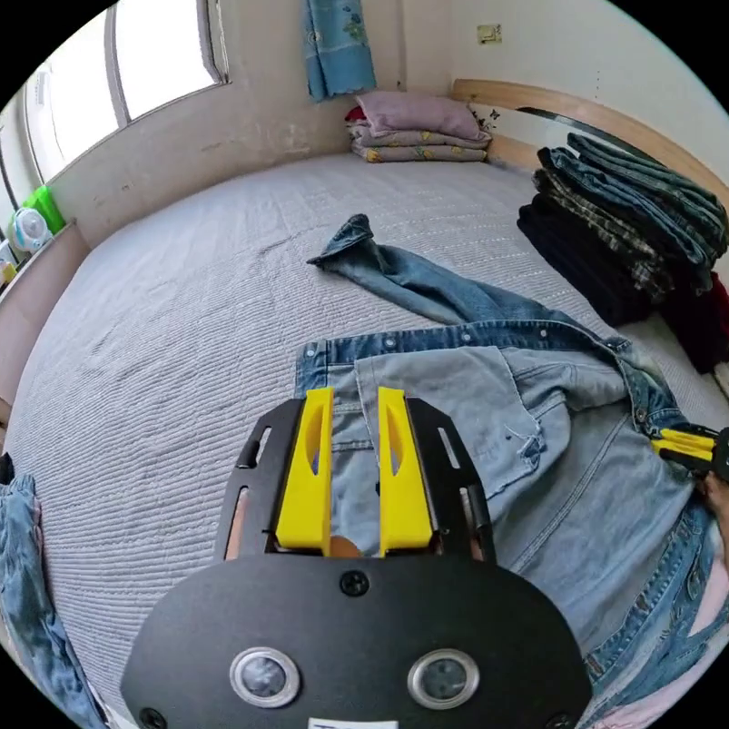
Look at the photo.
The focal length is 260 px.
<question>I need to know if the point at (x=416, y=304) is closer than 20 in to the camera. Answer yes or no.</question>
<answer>Yes</answer>
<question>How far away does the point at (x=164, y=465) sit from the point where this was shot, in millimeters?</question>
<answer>251 mm</answer>
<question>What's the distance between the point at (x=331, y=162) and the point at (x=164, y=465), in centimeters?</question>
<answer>143.5 cm</answer>
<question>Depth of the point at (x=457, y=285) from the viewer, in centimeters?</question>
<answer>38.4 cm</answer>
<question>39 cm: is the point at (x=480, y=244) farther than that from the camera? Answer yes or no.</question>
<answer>Yes</answer>
